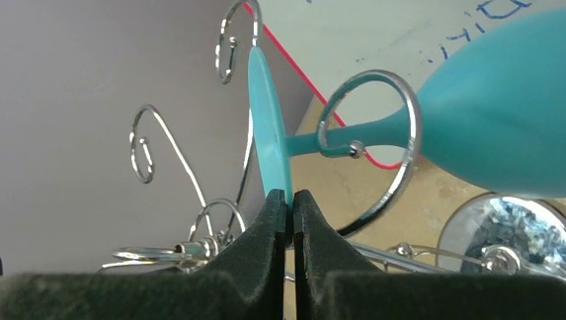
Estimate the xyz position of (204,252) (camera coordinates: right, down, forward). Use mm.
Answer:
(-38, 45, 211)

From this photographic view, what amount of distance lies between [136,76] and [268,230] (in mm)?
534

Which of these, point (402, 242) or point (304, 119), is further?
point (304, 119)

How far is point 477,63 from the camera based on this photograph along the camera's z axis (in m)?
0.15

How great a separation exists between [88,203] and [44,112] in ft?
0.49

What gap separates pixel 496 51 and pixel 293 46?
1.089 feet

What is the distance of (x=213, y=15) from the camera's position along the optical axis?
594 millimetres

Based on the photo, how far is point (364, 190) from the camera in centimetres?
56.5

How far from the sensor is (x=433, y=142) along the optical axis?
0.16 metres

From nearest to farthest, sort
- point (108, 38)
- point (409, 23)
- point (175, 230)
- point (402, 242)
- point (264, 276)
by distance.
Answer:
point (264, 276) < point (409, 23) < point (402, 242) < point (108, 38) < point (175, 230)

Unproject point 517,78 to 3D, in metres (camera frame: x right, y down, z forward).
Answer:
(0.079, -0.028, 0.142)

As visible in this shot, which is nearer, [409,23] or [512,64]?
[512,64]

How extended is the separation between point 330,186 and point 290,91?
0.594ft

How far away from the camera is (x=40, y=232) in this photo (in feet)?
2.02

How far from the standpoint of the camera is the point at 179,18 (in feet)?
1.89

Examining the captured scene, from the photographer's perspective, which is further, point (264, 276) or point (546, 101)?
point (546, 101)

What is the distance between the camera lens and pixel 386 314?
0.03 m

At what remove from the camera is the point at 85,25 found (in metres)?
0.53

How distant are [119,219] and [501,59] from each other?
0.63 meters

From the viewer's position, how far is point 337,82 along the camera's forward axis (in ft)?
1.52

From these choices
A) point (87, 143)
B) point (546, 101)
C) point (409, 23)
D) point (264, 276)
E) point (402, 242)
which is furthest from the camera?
point (87, 143)

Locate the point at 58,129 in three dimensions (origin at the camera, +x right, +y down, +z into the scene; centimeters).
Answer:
(-29.3, -3.9, 56.6)

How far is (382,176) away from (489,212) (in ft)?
0.51
